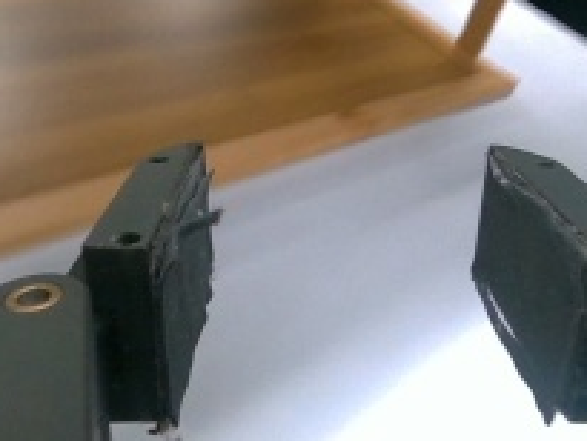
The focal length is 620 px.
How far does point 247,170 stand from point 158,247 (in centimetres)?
24.4

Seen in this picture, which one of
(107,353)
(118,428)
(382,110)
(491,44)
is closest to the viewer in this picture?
(107,353)

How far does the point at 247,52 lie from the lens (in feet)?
1.33

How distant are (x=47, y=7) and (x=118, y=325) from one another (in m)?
0.36

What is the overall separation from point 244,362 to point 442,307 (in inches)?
3.95

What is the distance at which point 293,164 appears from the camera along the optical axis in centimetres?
34.0

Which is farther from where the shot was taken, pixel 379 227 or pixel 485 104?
pixel 485 104

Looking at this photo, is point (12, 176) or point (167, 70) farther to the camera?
point (167, 70)

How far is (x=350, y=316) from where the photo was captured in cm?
27.4

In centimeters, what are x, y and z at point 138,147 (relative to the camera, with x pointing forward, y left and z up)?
(31.3, 7.7, 3.7)

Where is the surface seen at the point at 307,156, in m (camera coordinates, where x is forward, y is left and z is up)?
(0.345, -0.008, 0.036)

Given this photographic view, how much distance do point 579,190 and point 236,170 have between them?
23.6 centimetres

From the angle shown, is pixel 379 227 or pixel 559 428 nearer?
pixel 559 428

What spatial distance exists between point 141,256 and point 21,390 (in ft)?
0.07

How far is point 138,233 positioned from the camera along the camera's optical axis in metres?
0.08

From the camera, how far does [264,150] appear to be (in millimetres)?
333

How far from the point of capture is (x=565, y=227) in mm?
84

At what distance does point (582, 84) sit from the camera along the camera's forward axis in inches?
19.97

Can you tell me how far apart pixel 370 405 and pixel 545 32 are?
17.80 inches

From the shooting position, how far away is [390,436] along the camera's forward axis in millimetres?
237

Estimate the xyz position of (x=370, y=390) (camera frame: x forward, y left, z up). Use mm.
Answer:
(250, -31, -68)

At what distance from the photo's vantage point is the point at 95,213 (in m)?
0.27

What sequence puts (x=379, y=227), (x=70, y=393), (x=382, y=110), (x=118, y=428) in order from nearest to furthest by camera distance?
(x=70, y=393) → (x=118, y=428) → (x=379, y=227) → (x=382, y=110)
